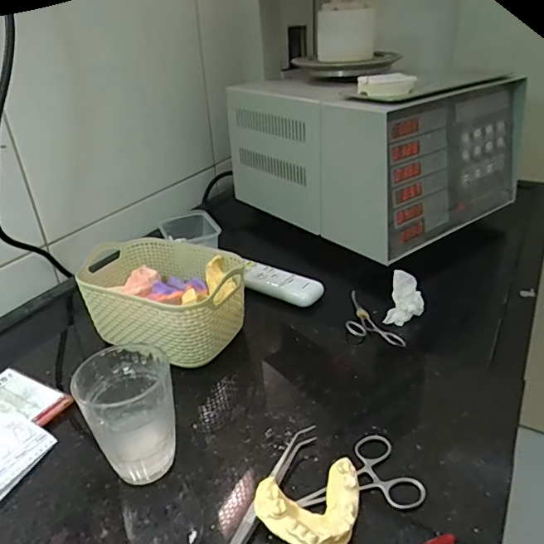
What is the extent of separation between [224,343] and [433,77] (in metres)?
0.868

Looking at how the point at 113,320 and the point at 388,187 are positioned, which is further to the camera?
the point at 388,187

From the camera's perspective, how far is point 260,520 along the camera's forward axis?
0.315 m

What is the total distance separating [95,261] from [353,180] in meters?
0.335

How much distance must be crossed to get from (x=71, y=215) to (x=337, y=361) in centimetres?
45.4

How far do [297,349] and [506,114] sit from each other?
0.545 m

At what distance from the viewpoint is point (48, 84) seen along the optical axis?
608 millimetres

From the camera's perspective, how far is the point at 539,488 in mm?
1375

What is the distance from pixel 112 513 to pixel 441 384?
0.293 metres

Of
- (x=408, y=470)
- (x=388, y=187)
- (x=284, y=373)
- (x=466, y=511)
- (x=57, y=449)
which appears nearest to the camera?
(x=466, y=511)

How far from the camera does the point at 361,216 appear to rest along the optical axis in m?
0.622

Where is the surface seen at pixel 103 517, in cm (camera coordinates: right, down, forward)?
(-12.2, 17.8, 33.7)

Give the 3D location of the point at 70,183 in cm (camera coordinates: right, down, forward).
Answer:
(-29.0, -12.7, 67.1)

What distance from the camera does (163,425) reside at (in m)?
0.350

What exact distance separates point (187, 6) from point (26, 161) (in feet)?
1.407

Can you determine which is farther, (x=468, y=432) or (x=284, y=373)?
(x=284, y=373)

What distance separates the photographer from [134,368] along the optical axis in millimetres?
370

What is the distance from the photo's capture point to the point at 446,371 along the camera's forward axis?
17.24 inches

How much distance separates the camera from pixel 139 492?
1.165 feet

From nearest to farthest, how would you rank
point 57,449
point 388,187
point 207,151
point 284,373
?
point 57,449 < point 284,373 < point 388,187 < point 207,151

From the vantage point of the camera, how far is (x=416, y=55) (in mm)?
1097

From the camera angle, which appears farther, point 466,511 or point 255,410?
point 255,410

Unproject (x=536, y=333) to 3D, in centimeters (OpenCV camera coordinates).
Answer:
(66.0, 15.4, 116.4)
